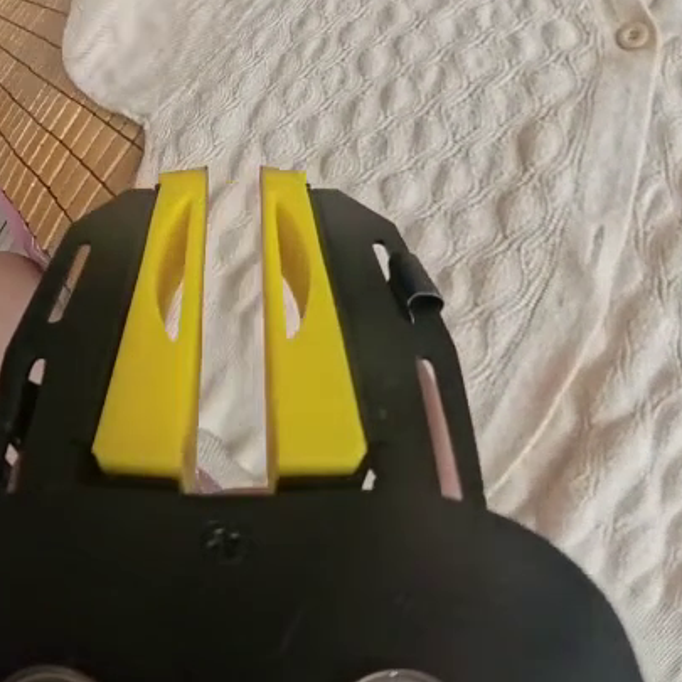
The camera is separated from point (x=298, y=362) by 77 mm.
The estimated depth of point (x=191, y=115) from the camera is 278 mm.
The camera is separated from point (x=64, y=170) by 330 mm.
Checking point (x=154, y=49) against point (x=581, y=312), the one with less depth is point (x=581, y=312).
